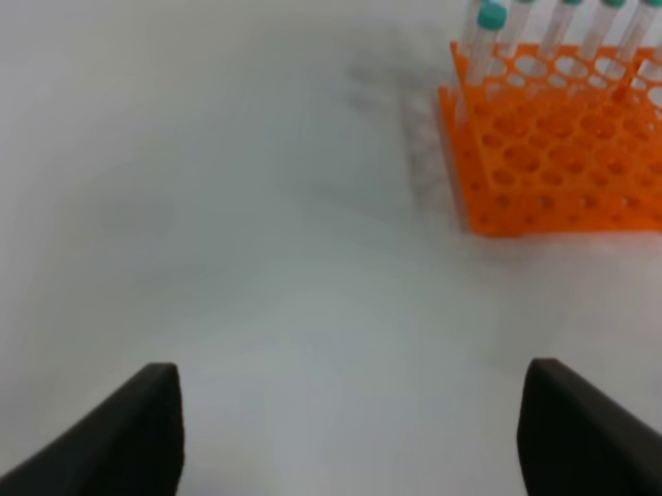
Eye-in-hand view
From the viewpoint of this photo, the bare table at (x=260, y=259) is 45.9 centimeters away.
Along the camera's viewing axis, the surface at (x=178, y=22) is 62.8 centimeters out.
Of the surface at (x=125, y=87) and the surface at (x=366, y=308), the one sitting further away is the surface at (x=125, y=87).
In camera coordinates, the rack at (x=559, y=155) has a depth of 48.2 centimeters.
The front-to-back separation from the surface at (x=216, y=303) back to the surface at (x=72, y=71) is 13.4 centimeters.
